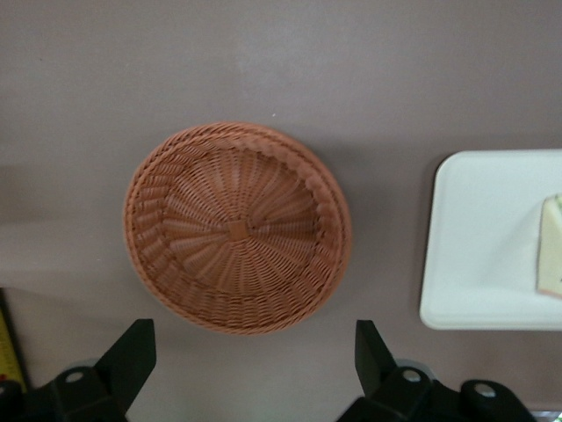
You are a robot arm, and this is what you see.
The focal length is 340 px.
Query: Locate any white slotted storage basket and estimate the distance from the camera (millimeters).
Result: No white slotted storage basket in view, so I can't say.
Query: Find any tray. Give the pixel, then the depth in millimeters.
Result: (483, 237), 471 mm
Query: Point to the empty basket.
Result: (237, 229)
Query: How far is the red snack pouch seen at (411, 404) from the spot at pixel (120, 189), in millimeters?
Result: I can't spot any red snack pouch.
